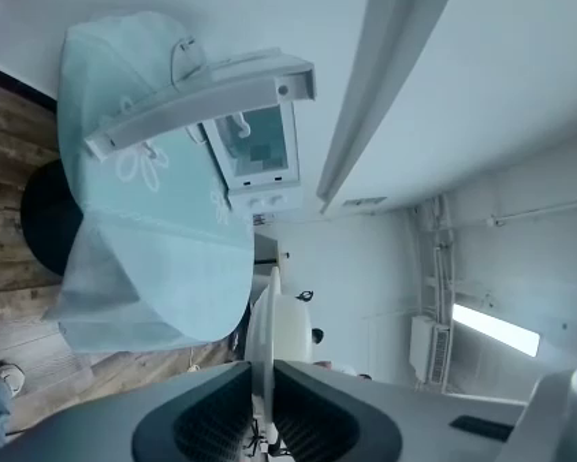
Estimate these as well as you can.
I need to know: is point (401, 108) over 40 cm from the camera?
yes
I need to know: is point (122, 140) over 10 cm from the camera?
yes
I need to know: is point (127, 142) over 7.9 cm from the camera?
yes
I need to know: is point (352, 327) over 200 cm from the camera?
yes
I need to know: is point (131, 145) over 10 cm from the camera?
yes
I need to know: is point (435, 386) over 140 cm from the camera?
yes
